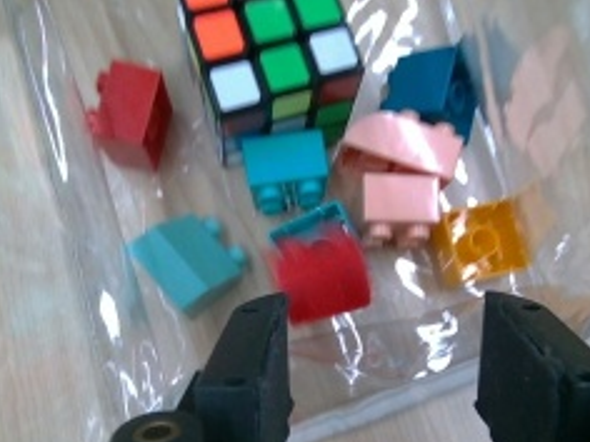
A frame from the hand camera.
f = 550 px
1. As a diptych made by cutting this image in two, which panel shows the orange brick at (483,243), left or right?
right
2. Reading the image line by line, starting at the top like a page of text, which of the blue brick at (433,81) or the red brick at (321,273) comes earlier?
the blue brick
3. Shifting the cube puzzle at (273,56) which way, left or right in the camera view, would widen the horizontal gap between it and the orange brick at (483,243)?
left
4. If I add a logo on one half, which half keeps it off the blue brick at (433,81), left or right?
left
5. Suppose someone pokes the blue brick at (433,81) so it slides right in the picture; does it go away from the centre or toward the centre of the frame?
away from the centre
